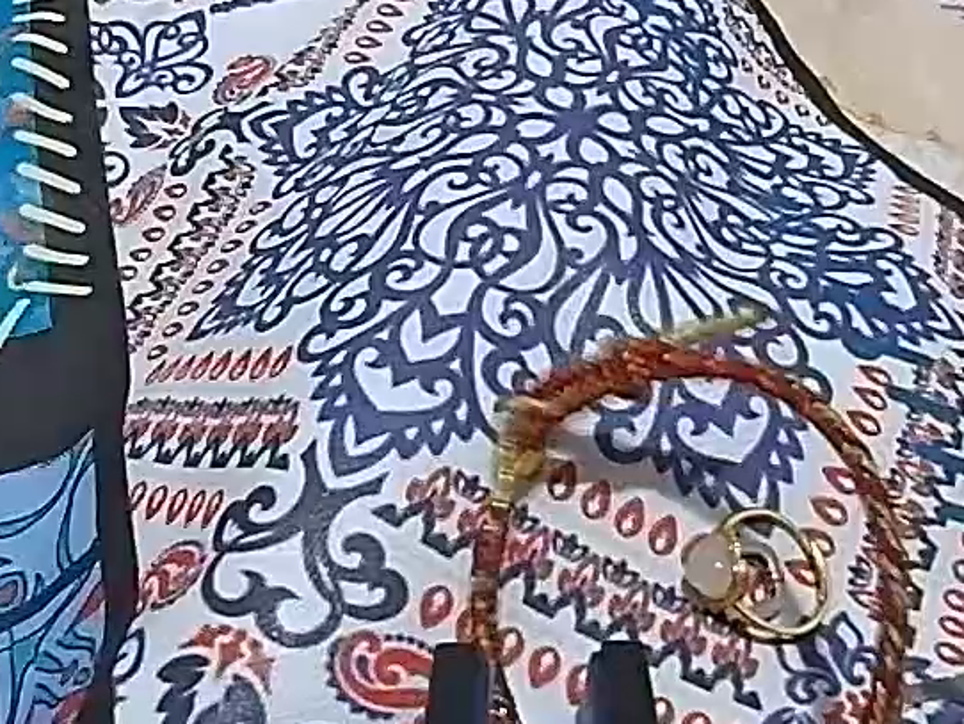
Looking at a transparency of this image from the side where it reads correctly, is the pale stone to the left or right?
right
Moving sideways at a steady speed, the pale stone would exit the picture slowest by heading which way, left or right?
left
